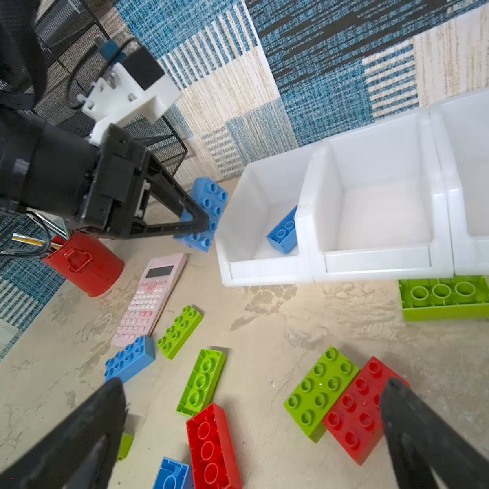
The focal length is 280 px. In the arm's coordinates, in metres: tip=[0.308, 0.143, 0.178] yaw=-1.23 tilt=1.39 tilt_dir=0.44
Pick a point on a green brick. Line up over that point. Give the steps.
Green brick: pixel (311, 401)
Going straight down, the gripper lands: below the image
Error right in the image ≈ -0.018 m
Error up in the image ≈ 0.056 m
Image right, in the arm's axes = (cos(yaw), sin(yaw)) = (cos(-1.23), sin(-1.23)) = (0.334, -0.942)
Image up, in the arm's axes = (-sin(yaw), cos(yaw)) = (0.942, 0.334)
Move = error right × image right + error up × image up = -0.018 × (0.334, -0.942) + 0.056 × (0.942, 0.334) = (0.047, 0.036) m
Goal = tip + move = (0.308, 0.143) + (0.047, 0.036) = (0.355, 0.179) m
Distance to move = √(0.047² + 0.036²) = 0.059 m
Already lined up (within 0.02 m)? 0.059 ≥ 0.02, so no
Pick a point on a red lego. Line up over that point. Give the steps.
Red lego: pixel (213, 462)
Going straight down, the gripper lands: below the image
Error right in the image ≈ -0.108 m
Error up in the image ≈ 0.029 m
Image right, in the arm's axes = (cos(yaw), sin(yaw)) = (cos(-1.23), sin(-1.23)) = (0.334, -0.942)
Image up, in the arm's axes = (-sin(yaw), cos(yaw)) = (0.942, 0.334)
Move = error right × image right + error up × image up = -0.108 × (0.334, -0.942) + 0.029 × (0.942, 0.334) = (-0.009, 0.111) m
Goal = tip + move = (0.308, 0.143) + (-0.009, 0.111) = (0.299, 0.254) m
Distance to move = √((-0.009)² + 0.111²) = 0.111 m
Already lined up (within 0.02 m)? 0.111 ≥ 0.02, so no
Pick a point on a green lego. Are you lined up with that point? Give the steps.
Green lego: pixel (458, 298)
Going straight down, the gripper lands: below the image
Error right in the image ≈ 0.116 m
Error up in the image ≈ 0.104 m
Image right, in the arm's axes = (cos(yaw), sin(yaw)) = (cos(-1.23), sin(-1.23)) = (0.334, -0.942)
Image up, in the arm's axes = (-sin(yaw), cos(yaw)) = (0.942, 0.334)
Move = error right × image right + error up × image up = 0.116 × (0.334, -0.942) + 0.104 × (0.942, 0.334) = (0.137, -0.075) m
Goal = tip + move = (0.308, 0.143) + (0.137, -0.075) = (0.445, 0.068) m
Distance to move = √(0.137² + (-0.075)²) = 0.156 m
Lined up (within 0.02 m)? 0.156 ≥ 0.02, so no
